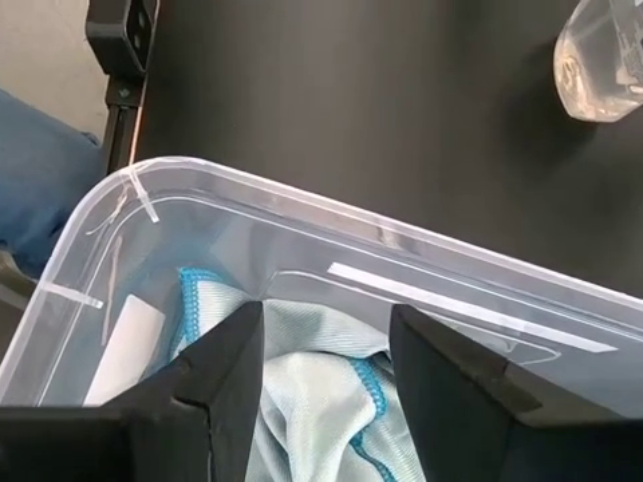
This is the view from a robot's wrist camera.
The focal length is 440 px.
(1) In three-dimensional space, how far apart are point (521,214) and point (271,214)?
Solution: 24.7 cm
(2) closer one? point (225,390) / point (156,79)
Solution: point (225,390)
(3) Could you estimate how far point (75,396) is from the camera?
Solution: 13.6 cm
